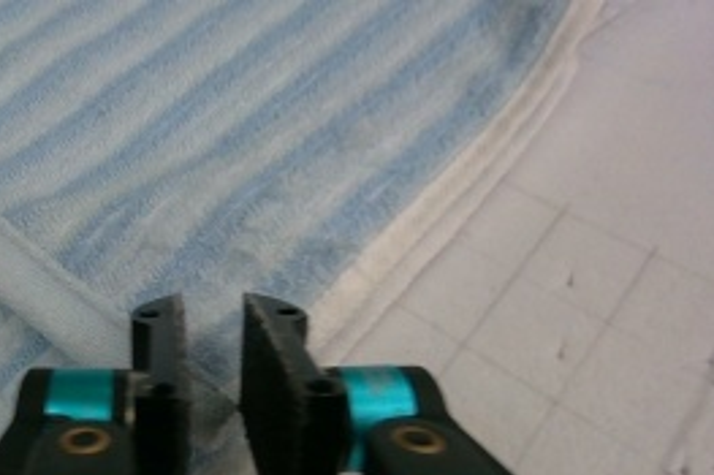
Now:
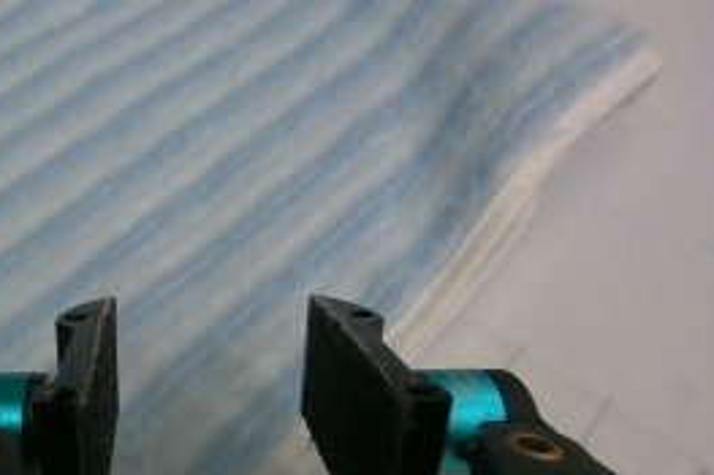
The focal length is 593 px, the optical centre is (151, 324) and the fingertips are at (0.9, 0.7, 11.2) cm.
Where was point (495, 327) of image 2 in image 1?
[538, 190]
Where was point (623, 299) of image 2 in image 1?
[661, 160]
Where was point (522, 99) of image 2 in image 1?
out of view
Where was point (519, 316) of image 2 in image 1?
[561, 180]
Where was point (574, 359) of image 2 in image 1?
[617, 215]
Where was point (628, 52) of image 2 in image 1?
out of view
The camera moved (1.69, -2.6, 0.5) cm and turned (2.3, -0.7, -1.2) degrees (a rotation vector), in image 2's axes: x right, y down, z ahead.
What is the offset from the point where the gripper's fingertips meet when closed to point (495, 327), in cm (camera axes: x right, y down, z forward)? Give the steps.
Match in image 1: (538, 190)
Lens distortion: small
Without the rotation = (538, 190) rotated by (-2.3, 0.7, 1.2) degrees = (548, 222)
Parallax in y = 222 - 327 = -105 px
Pixels from centre = 222 - 324 = -102 px
Depth = (focal length × move down - pixels from centre × move ahead) / parallax = (593 × (-2.6) - (-102) × 0.5) / (-105) = (-1541.8 - (-51)) / (-105) = -1490.8 / (-105) = 14.2 cm
Right of the camera = (x - centre x) × depth / focal length = (495 - 151) × 14.2 / 593 = 8.2 cm
Down from the camera = (y - centre y) × depth / focal length = (327 - 324) × 14.2 / 593 = 0.1 cm
From the fingertips = (right, down, depth) - fingertips = (8.2, 0.1, 14.2) - (0.9, 0.7, 11.2) = (7.3, -0.6, 3.0) cm
Would closing now pinch that exact spot? no
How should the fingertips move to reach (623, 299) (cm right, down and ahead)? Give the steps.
Match in image 1: (661, 160)
Lens distortion: small
Without the rotation = (661, 160) rotated by (-2.3, 0.7, 1.2) degrees = (672, 195)
Parallax in y = 195 - 299 = -104 px
Pixels from centre = 195 - 324 = -129 px
Depth = (focal length × move down - pixels from centre × move ahead) / parallax = (593 × (-2.6) - (-129) × 0.5) / (-104) = (-1541.8 - (-64.5)) / (-104) = -1477.3 / (-104) = 14.2 cm
Right of the camera = (x - centre x) × depth / focal length = (623 - 151) × 14.2 / 593 = 11.3 cm
Down from the camera = (y - centre y) × depth / focal length = (299 - 324) × 14.2 / 593 = -0.6 cm
From the fingertips = (right, down, depth) - fingertips = (11.3, -0.6, 14.2) - (0.9, 0.7, 11.2) = (10.4, -1.3, 3.0) cm
Would closing now pinch that exact spot? no
